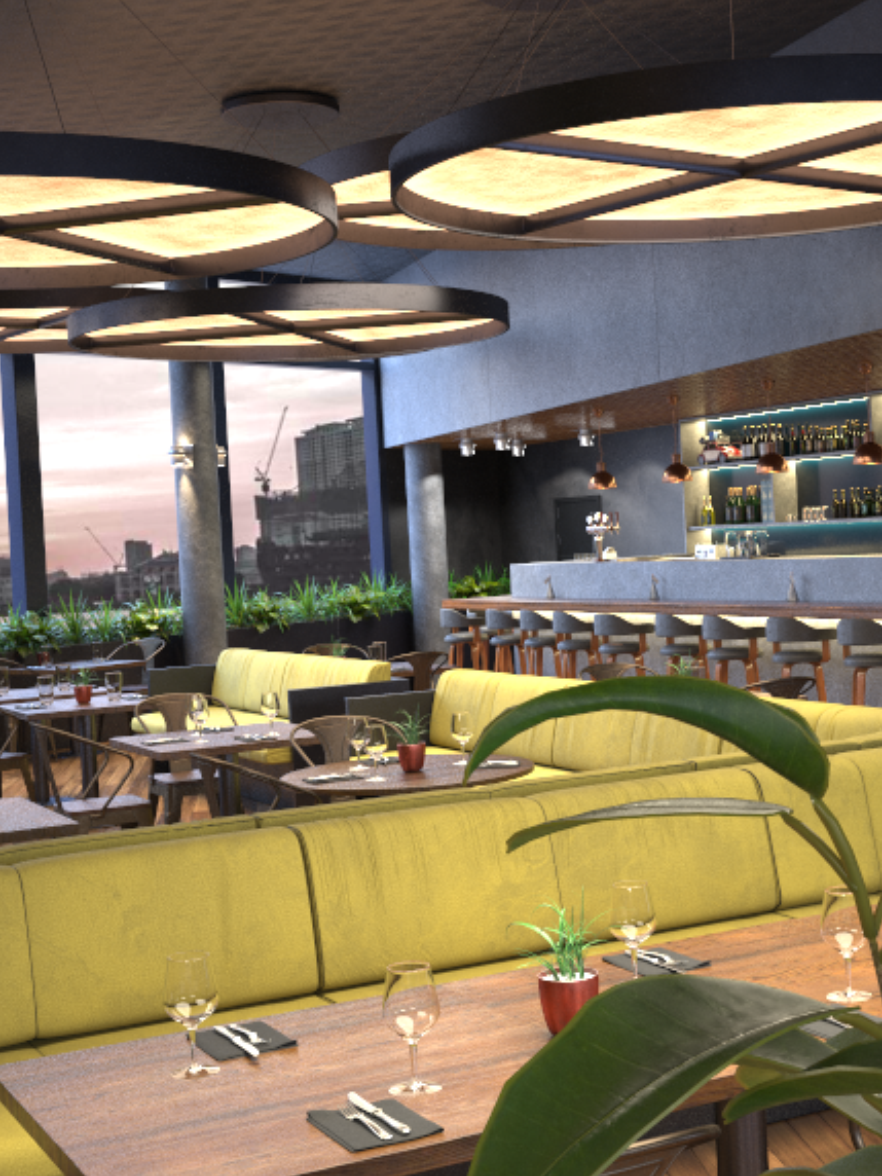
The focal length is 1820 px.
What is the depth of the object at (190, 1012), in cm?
320.9
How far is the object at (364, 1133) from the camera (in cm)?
288.2
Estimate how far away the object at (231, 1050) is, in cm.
337.3
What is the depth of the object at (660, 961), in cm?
381.2
